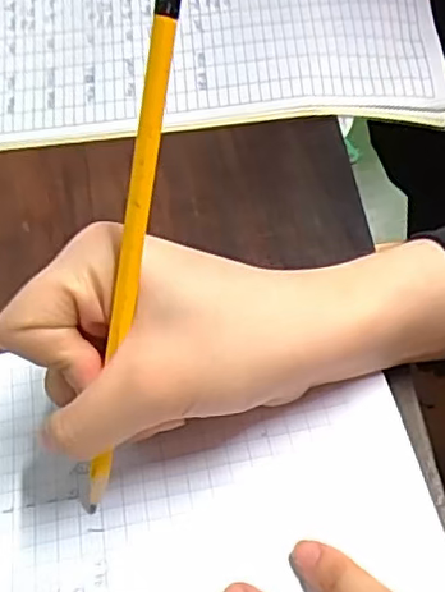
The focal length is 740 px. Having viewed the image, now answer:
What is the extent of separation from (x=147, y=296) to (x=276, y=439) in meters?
0.078

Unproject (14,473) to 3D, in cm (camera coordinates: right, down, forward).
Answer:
(-7.9, 6.8, 27.6)

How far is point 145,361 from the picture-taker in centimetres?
23.3

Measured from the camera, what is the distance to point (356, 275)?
0.264m

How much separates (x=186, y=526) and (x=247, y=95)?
0.254 metres

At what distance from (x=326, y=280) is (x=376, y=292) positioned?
18 mm

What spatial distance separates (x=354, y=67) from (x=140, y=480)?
27.4 cm

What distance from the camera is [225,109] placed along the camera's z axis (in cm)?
41.8

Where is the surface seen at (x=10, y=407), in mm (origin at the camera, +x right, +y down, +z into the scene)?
(-85, 46, 297)

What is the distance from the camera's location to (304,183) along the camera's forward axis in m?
0.377

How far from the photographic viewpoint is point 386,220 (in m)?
1.427

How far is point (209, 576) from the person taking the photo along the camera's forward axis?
0.798ft

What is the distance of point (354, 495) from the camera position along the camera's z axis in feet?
0.850

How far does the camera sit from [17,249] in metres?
0.373

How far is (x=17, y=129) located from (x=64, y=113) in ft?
0.092

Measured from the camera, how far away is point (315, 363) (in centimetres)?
25.1

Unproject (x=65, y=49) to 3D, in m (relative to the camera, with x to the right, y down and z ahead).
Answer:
(-0.091, -0.142, 0.448)

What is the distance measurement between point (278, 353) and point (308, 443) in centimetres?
4.9
